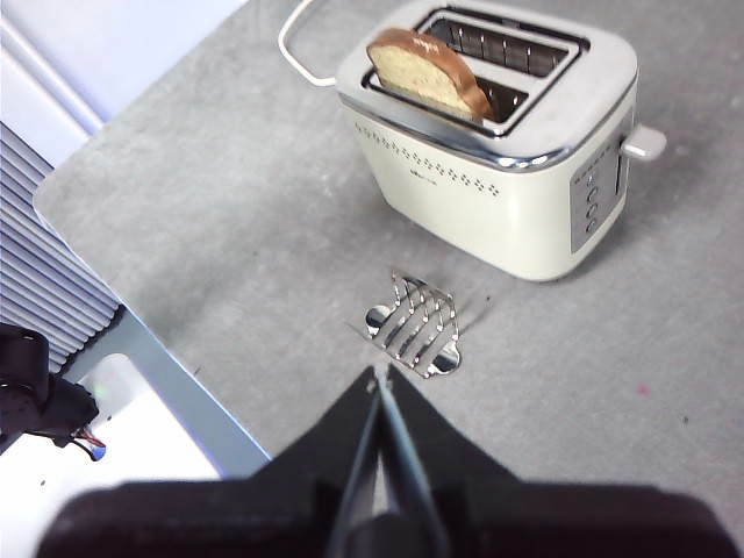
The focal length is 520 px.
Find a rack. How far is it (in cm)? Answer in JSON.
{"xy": [415, 326], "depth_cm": 53.2}
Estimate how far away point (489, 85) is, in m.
0.425
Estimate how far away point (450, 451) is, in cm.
8.8
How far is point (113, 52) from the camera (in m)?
1.317
